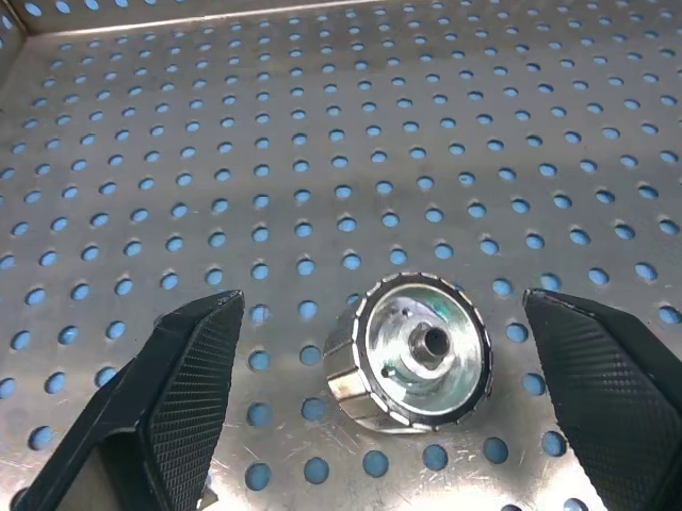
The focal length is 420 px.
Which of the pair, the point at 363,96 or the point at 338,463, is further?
the point at 363,96

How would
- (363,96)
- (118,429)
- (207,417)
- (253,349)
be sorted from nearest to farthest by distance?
(118,429) → (207,417) → (253,349) → (363,96)

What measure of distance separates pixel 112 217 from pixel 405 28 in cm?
19.2

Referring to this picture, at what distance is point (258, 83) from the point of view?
0.226m

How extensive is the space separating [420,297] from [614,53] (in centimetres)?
20.3

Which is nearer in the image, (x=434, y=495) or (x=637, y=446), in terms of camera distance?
(x=637, y=446)

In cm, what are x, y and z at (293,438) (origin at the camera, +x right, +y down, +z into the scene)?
(-1.3, 5.8, 13.3)

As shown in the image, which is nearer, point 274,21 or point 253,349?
point 253,349

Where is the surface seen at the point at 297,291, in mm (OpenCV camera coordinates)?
(-13, 13, 160)

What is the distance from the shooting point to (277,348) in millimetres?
149

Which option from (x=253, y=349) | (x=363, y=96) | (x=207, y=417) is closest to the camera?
(x=207, y=417)

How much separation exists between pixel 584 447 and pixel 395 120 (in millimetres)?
164

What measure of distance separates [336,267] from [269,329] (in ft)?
0.114

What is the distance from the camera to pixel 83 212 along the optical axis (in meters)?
0.185

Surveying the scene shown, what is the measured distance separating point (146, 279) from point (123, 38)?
6.84 inches

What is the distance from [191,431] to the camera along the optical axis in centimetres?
7.1

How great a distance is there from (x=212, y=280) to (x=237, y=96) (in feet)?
0.359

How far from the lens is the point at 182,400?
68mm

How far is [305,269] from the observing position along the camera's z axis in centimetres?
16.5

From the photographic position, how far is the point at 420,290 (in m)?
0.122

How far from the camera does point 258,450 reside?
0.133m

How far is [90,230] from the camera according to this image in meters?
0.180

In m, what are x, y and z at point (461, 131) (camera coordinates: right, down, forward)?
(0.061, -0.059, 0.200)
